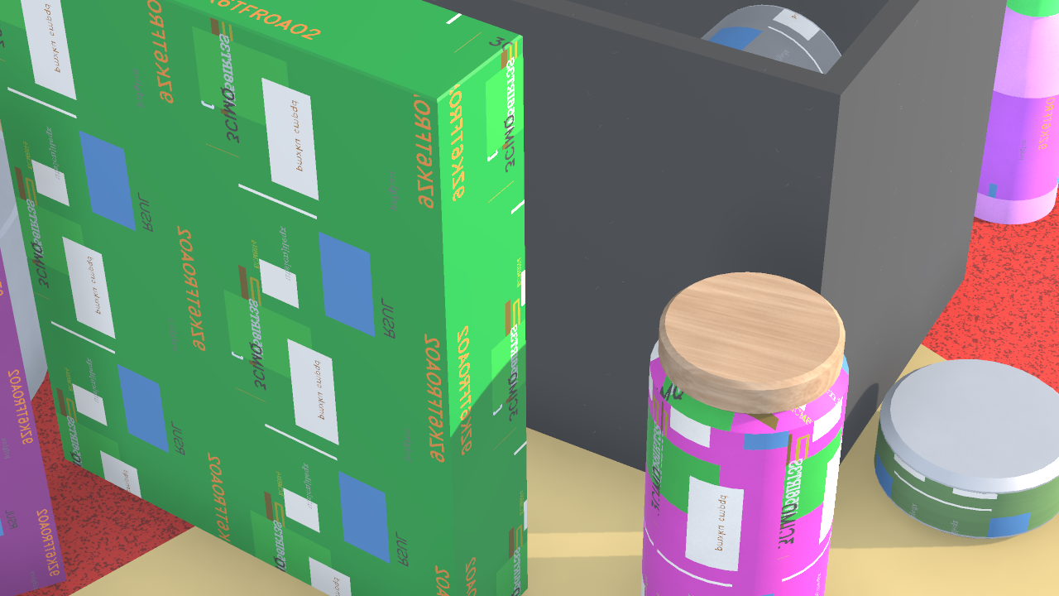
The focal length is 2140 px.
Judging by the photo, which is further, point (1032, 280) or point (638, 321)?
point (1032, 280)

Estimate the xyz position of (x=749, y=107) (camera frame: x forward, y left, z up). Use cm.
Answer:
(80.0, -8.3, 7.1)

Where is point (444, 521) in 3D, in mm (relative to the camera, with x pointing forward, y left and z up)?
(809, 32, -84)

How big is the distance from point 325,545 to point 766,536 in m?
0.185

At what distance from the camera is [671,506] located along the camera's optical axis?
31.57 inches

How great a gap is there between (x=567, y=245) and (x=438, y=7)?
179mm

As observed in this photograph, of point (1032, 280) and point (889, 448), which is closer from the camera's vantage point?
point (889, 448)

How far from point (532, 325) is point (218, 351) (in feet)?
0.502

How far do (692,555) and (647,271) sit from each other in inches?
5.02

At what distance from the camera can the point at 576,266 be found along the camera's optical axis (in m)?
0.893

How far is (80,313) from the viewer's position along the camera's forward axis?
878 mm

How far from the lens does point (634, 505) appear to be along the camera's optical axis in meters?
0.925

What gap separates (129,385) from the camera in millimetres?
886

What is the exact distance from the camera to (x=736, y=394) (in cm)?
75.5

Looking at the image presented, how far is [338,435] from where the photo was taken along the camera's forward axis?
0.819 m

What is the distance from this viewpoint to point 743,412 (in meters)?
0.760

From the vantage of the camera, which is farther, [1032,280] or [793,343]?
[1032,280]
